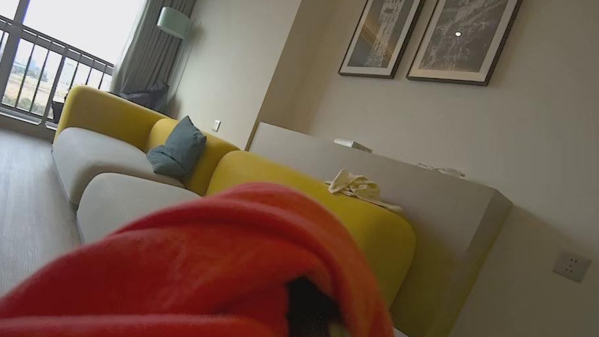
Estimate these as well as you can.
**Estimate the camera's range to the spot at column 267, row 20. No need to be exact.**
87 in, roughly.

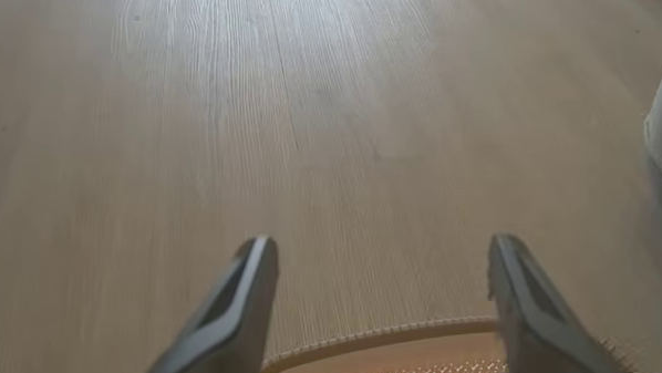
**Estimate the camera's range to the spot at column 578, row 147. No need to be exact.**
28 in, roughly.

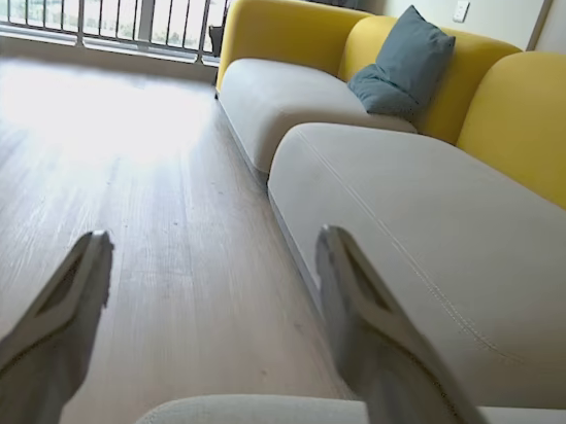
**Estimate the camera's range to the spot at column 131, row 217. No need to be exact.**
56 in, roughly.

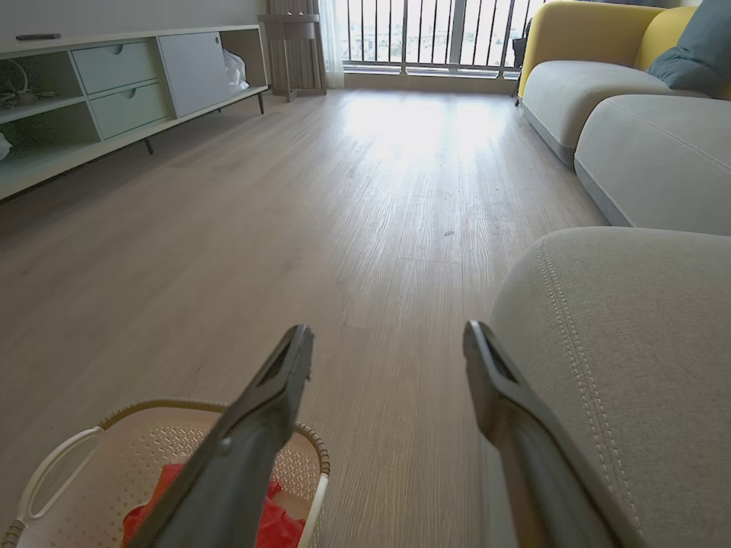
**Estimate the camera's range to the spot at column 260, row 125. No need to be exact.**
85 in, roughly.

